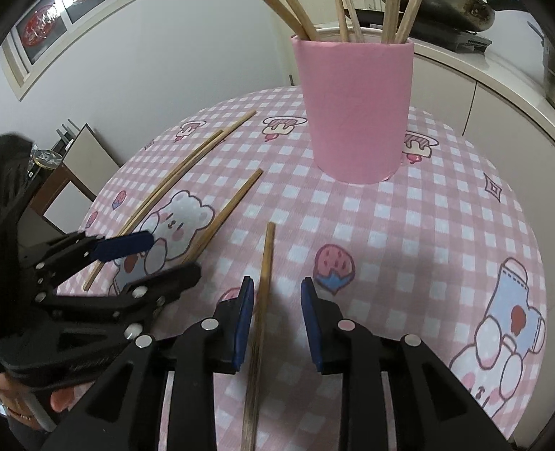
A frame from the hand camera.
Query: Find the depth of the spot at (387,146). Answer in inches. A rough figure will do. Write numbers in words.
Result: five inches
Query: Find the depth of the spot at (378,170). Answer in inches. A rough figure will do. Write numbers in words.
Result: six inches
Query: Find the depth of the spot at (337,87). Answer in inches. A rough figure will do. Write numbers in words.
Result: four inches
Query: Find the depth of the spot at (153,109). Answer in inches. A rough figure will do. Write numbers in words.
Result: forty-five inches
Query: Find the depth of the spot at (104,177). Answer in inches. A rough figure will do. Write numbers in words.
Result: thirty-six inches
Query: Find the depth of the spot at (147,319). Answer in inches. A rough figure will do. Write numbers in words.
Result: three inches
